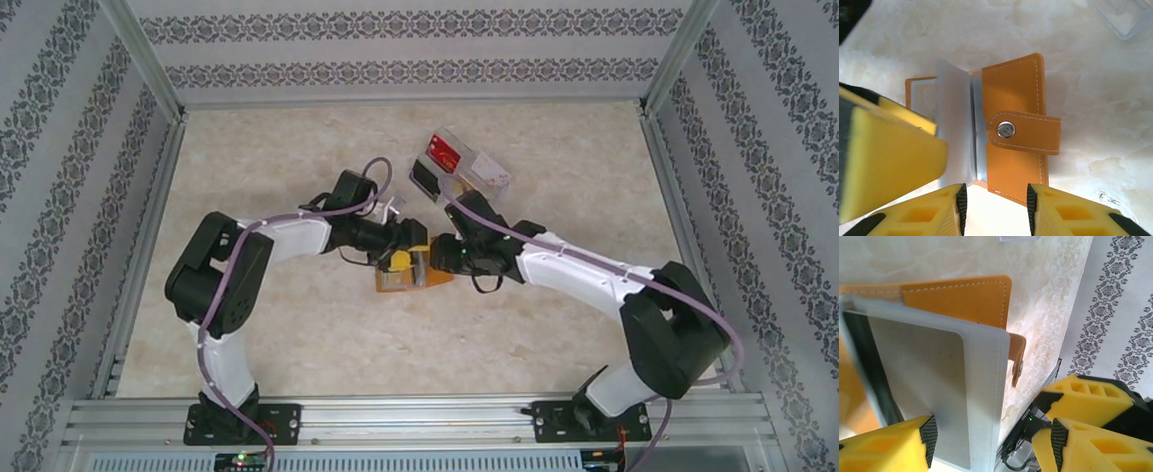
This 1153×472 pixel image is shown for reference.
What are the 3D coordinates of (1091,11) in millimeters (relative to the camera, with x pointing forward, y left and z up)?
(140, -70, 80)

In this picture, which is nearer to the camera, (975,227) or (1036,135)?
(1036,135)

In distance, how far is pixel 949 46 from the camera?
18.9 cm

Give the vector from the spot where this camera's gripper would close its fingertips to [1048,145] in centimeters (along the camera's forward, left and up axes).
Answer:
(1.8, -3.0, 2.1)

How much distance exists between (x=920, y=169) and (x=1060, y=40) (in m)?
0.136

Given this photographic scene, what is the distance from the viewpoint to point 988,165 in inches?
6.06

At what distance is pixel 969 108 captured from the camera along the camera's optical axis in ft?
0.538

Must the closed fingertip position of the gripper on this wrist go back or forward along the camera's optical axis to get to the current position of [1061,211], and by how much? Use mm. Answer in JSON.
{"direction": "back", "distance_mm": 24}

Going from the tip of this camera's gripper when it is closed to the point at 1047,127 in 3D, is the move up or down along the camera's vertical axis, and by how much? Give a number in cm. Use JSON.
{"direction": "up", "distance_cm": 3.1}

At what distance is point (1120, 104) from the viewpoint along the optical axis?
0.444ft

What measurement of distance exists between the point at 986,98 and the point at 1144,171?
0.403ft

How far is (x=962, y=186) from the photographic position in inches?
3.50

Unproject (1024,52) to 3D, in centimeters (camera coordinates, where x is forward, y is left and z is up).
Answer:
(16.1, -2.4, 5.6)

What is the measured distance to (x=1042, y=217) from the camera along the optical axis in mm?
71

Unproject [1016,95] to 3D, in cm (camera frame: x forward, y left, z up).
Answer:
(13.1, -1.4, 1.7)

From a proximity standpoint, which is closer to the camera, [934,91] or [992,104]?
[992,104]

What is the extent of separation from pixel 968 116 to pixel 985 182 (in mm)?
59

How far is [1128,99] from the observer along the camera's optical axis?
0.439ft

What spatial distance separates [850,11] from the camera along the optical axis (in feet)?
0.383

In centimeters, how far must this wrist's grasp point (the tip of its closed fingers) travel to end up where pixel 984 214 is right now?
10.3

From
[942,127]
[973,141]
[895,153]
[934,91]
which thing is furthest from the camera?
[934,91]

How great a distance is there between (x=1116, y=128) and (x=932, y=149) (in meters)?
0.127

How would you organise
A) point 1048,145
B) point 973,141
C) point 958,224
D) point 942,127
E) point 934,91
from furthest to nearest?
point 934,91 → point 973,141 → point 942,127 → point 1048,145 → point 958,224

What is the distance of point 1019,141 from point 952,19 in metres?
0.144

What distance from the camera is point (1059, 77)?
151 mm

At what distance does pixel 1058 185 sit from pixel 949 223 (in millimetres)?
109

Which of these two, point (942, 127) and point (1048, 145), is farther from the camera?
point (942, 127)
